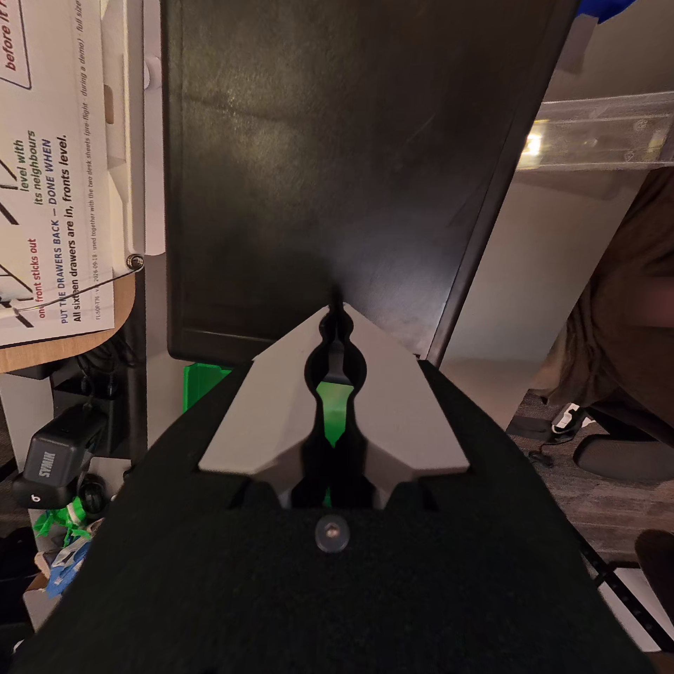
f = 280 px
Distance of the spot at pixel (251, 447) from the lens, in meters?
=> 0.068m
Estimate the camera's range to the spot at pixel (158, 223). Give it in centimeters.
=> 31.3cm
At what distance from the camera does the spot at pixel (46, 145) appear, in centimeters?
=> 15.9cm
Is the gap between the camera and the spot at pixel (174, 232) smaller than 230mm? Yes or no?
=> yes
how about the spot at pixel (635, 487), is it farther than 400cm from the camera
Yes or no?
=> no
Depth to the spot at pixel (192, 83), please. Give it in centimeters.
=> 11.2cm
